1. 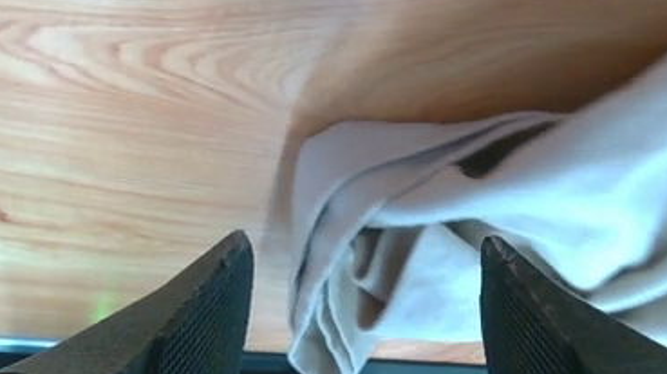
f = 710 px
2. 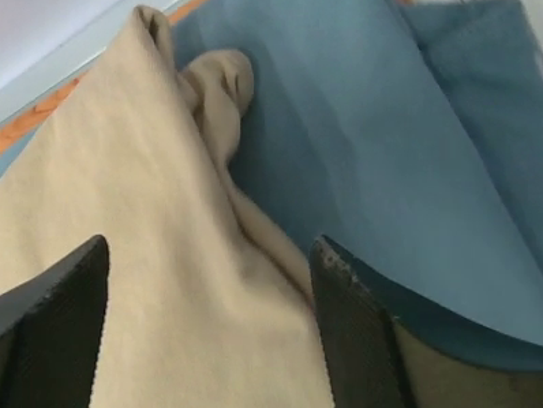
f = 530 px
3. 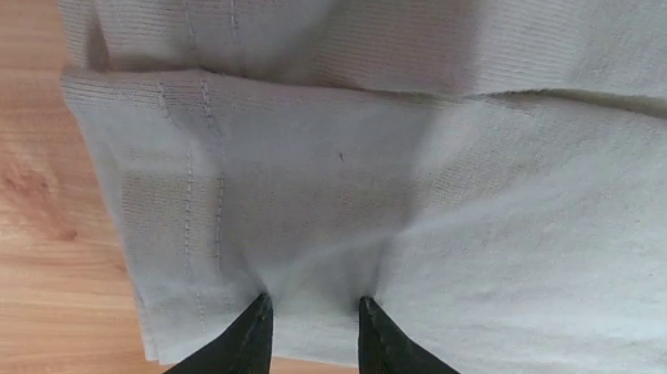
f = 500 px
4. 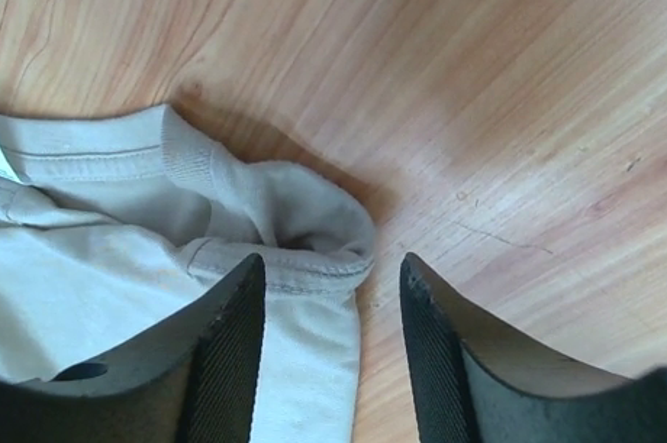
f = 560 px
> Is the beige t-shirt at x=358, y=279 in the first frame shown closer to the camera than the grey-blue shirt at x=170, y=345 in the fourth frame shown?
no
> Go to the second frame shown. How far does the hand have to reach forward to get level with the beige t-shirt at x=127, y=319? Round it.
1 cm
